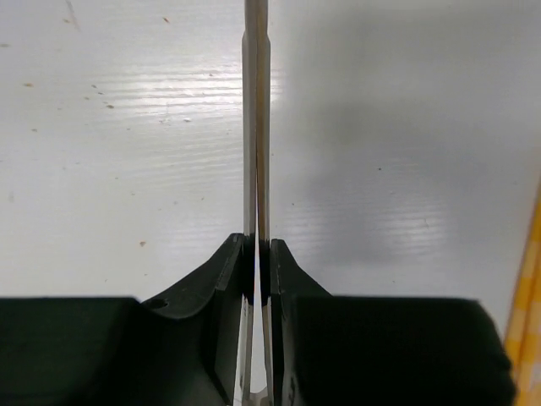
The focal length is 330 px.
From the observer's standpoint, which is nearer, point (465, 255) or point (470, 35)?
point (470, 35)

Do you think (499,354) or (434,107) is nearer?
(499,354)

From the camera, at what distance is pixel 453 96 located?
0.18 m

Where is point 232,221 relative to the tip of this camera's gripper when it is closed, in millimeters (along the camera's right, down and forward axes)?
(-19, -6, 76)

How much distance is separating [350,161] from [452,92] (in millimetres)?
67

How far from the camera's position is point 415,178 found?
8.01 inches

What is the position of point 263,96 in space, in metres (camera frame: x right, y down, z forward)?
(-0.004, -0.064, 0.194)

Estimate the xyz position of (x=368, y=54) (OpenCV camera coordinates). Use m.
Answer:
(0.054, -0.083, 0.181)

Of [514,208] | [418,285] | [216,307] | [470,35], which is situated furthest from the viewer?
[418,285]

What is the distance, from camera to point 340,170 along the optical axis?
8.11 inches

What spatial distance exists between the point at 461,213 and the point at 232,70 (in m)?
0.17

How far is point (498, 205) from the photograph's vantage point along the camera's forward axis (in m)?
0.20

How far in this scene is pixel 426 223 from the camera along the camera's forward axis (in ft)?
0.70

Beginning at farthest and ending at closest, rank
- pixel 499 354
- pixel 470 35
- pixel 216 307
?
pixel 470 35 → pixel 216 307 → pixel 499 354

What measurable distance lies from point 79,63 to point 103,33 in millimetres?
24

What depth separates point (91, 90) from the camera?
201 mm

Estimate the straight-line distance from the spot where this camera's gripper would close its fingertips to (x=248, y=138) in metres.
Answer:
0.08

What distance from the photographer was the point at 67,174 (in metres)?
0.22

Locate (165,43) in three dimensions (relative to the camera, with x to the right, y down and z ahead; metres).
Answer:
(-0.060, -0.093, 0.188)

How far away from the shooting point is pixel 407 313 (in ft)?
0.11

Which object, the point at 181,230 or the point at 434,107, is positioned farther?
the point at 181,230

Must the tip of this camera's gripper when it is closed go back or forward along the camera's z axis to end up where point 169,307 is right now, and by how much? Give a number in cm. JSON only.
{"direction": "back", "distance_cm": 8.0}

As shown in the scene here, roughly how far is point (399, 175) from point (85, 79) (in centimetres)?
20.0

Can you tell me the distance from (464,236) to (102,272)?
0.26 metres

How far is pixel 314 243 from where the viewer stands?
22.6 centimetres

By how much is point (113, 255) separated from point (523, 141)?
0.910 feet

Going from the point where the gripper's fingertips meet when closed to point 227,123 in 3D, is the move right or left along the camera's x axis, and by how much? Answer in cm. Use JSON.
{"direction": "left", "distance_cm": 2.0}
